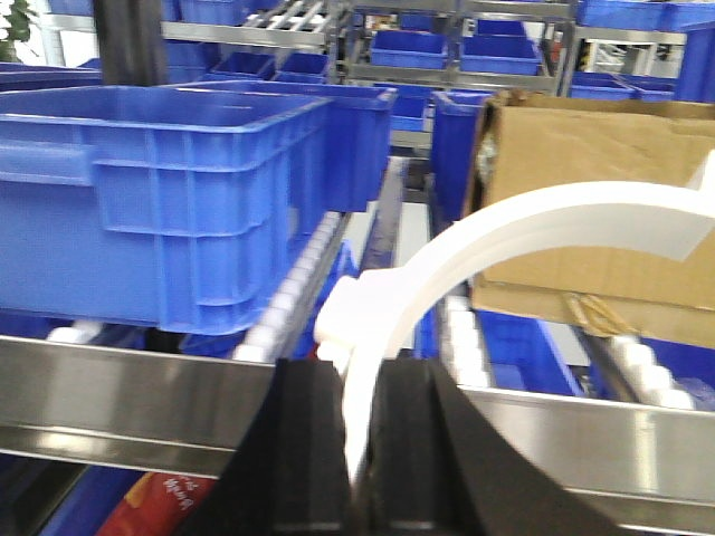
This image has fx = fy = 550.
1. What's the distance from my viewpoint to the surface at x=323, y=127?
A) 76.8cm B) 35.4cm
A) 76.8cm
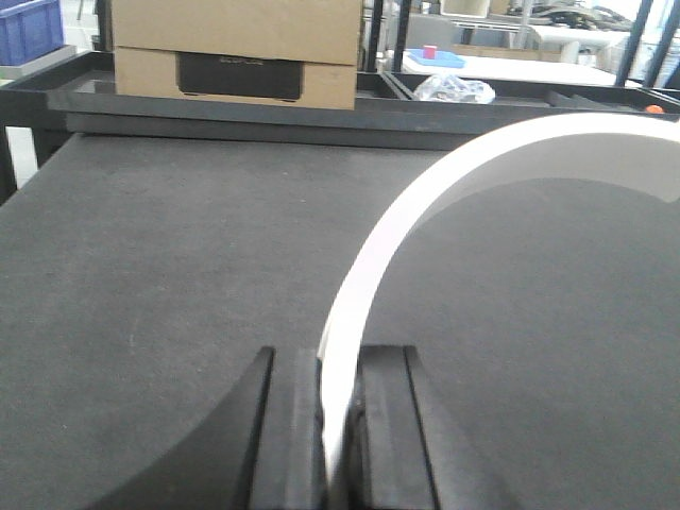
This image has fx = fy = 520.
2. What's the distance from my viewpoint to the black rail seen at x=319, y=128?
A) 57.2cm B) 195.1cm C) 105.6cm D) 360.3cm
C) 105.6cm
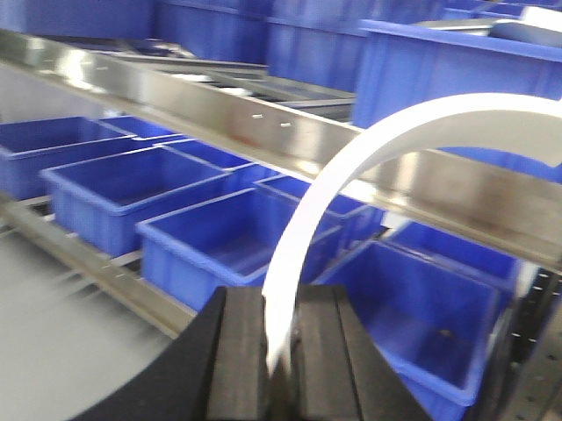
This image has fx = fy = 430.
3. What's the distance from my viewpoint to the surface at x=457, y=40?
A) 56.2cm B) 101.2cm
A) 56.2cm
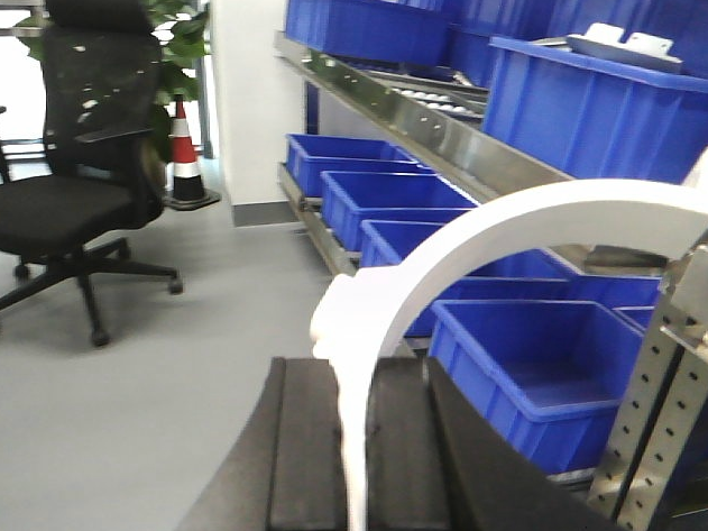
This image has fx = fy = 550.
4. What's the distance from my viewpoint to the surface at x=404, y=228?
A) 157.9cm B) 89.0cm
A) 157.9cm
